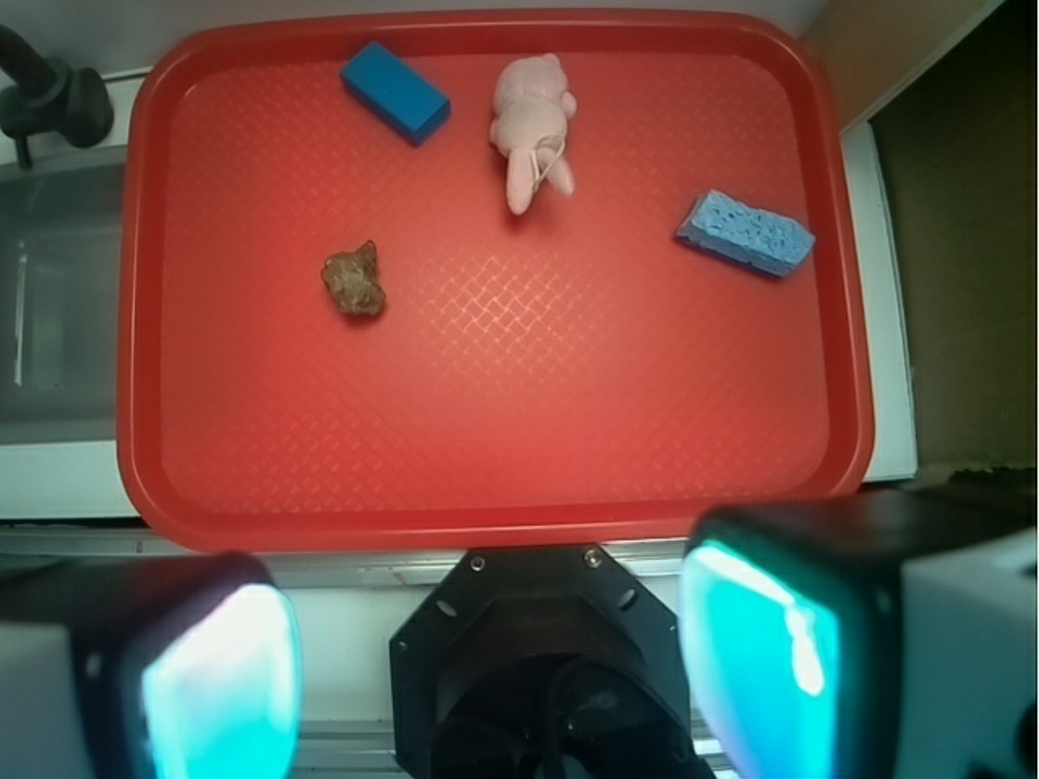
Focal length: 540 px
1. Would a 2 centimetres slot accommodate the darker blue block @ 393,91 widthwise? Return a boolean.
false
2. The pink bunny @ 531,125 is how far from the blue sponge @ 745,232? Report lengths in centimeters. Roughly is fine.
Around 13 centimetres, point to point.
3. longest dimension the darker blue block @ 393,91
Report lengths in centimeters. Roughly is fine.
Probably 7 centimetres.
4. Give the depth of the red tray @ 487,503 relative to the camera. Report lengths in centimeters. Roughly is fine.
Looks like 30 centimetres.
